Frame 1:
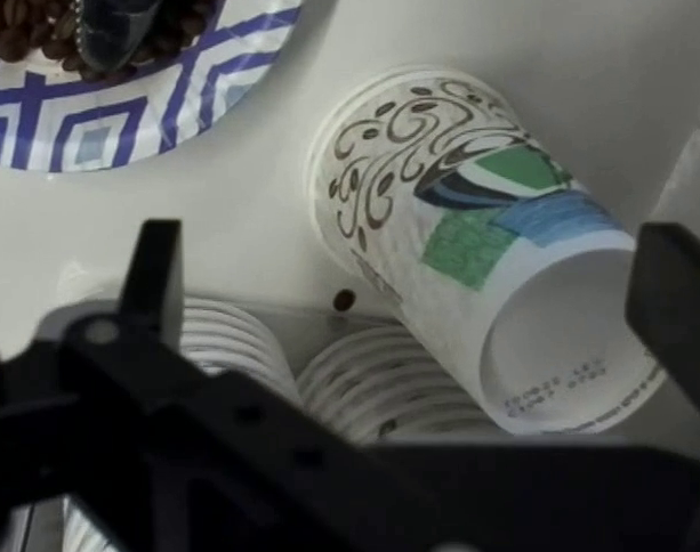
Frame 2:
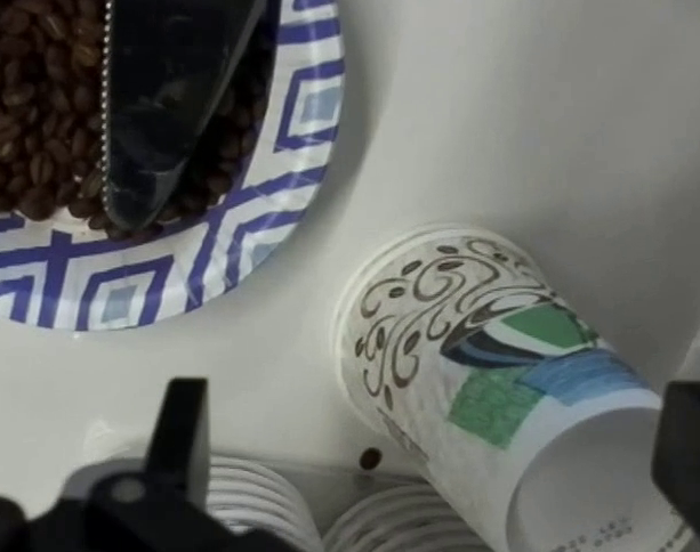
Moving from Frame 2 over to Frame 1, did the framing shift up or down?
down
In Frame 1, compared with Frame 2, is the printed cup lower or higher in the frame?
higher
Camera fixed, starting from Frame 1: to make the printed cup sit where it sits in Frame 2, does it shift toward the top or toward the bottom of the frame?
toward the bottom
